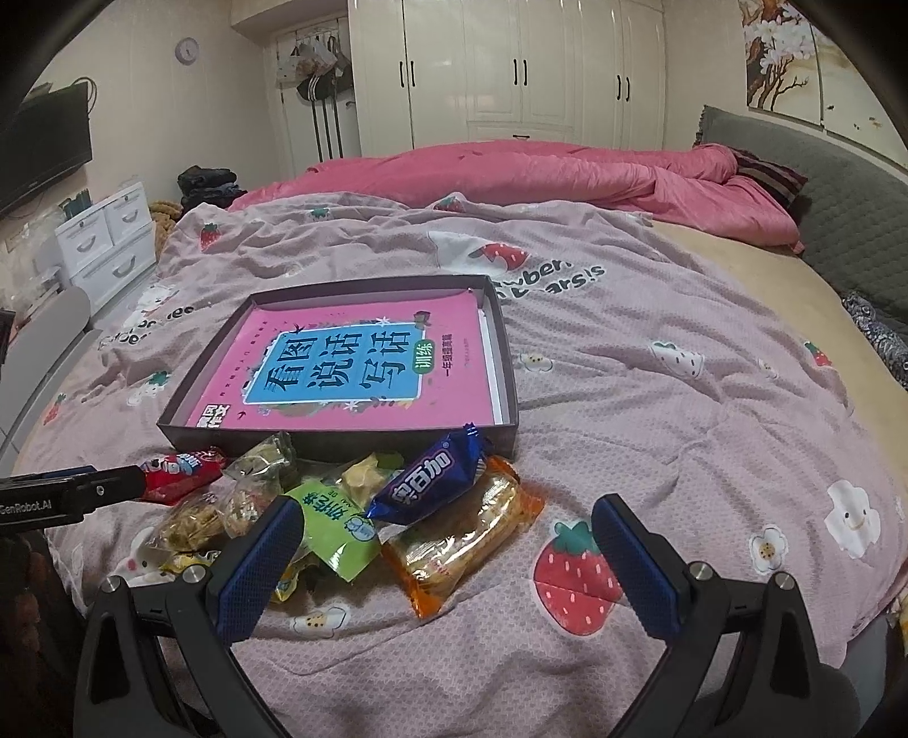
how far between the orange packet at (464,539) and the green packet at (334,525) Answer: About 2.9 inches.
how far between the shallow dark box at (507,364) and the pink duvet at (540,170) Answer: About 26.7 inches.
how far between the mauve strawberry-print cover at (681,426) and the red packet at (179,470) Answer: About 15.0 inches.
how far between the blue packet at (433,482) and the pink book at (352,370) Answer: About 7.0 inches.
